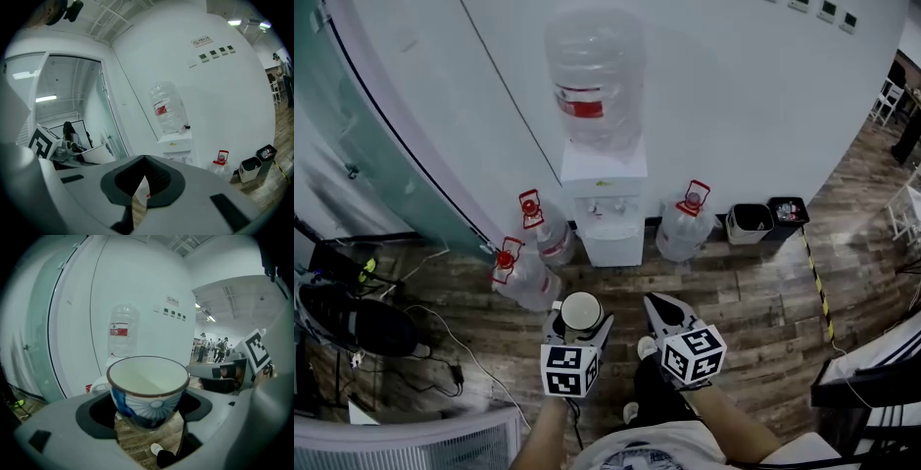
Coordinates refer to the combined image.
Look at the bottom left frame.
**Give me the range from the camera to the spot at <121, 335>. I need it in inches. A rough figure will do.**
The depth is 20 inches.

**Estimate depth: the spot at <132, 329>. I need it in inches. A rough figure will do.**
21 inches or so.

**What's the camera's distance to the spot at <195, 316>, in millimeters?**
I'd estimate 1192 millimeters.

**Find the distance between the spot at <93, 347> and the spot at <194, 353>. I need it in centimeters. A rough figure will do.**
527 centimeters or so.

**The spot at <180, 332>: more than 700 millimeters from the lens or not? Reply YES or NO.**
YES.

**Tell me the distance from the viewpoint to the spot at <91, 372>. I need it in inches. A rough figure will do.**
25 inches or so.

